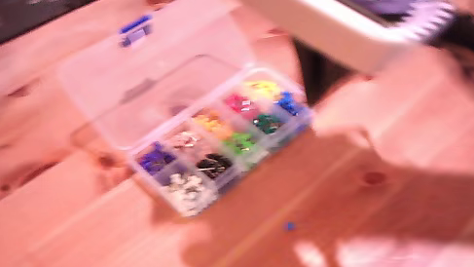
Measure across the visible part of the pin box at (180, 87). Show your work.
Real span ≈ 13.1 cm
Opposite edges: (128, 26), (251, 169)
Span in the image = √((251 - 128)² + (169 - 26)²) = 189 px
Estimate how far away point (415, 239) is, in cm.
27.4
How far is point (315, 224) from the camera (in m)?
0.282
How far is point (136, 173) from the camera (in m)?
0.307
